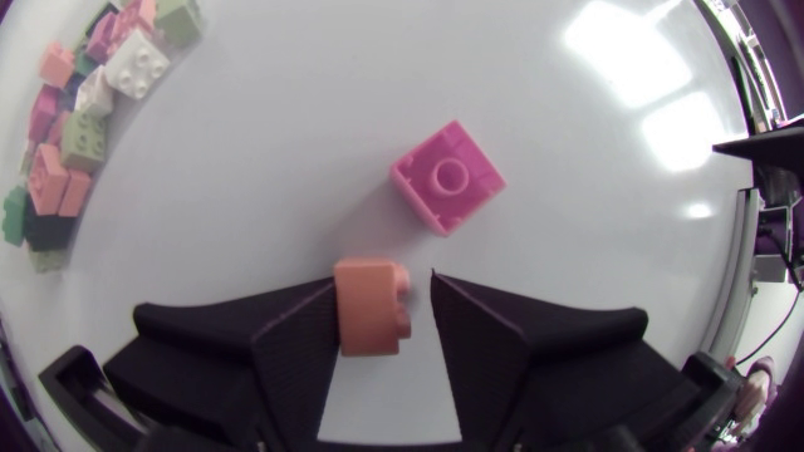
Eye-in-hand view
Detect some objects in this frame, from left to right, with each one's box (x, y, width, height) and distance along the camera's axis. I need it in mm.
1. pink toy brick: [334, 259, 77, 98], 85 mm
2. pink toy brick: [389, 121, 117, 115], 102 mm

